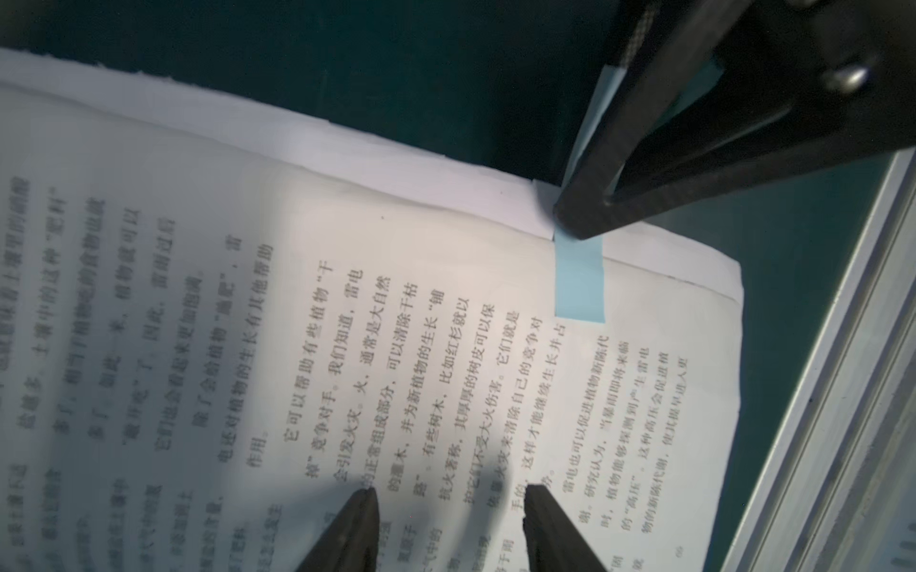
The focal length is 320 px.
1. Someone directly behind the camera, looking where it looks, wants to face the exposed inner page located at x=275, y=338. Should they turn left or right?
Left.
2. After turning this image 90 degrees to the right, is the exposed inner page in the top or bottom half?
Top.
